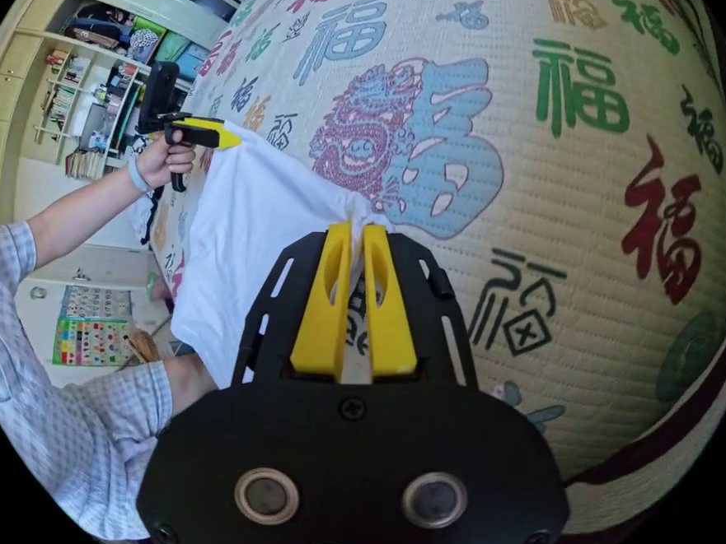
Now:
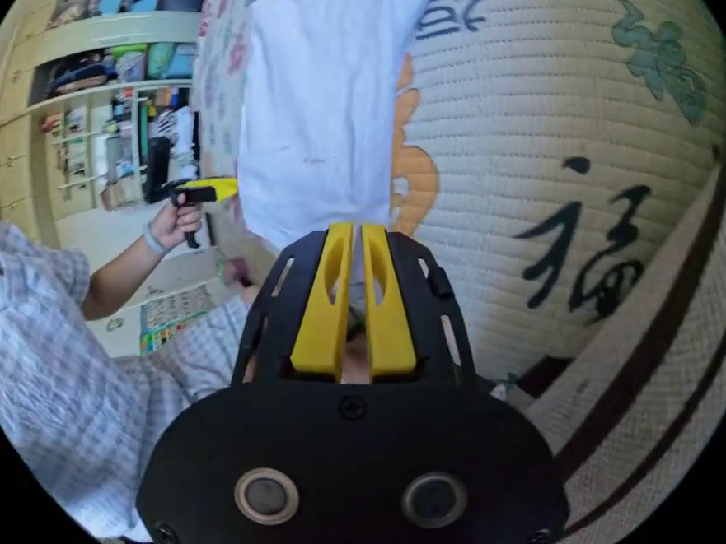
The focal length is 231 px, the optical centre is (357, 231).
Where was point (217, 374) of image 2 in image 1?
[136, 426]
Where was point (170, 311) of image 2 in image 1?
[91, 305]
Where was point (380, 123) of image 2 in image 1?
hidden
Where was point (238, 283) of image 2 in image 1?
[163, 303]
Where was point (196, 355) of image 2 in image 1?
[122, 404]
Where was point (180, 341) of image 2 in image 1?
[109, 388]
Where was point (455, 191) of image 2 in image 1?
hidden
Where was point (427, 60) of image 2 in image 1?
hidden
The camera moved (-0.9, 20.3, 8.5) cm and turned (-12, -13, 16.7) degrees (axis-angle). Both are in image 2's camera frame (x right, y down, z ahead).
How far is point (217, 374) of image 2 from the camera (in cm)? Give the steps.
In image 1: (136, 426)
Lens distortion: too large to triangulate
Estimated depth ≈ 34.3 cm
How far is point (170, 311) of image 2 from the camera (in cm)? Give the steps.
In image 1: (91, 305)
Lens distortion: too large to triangulate
Estimated depth ≈ 167.6 cm
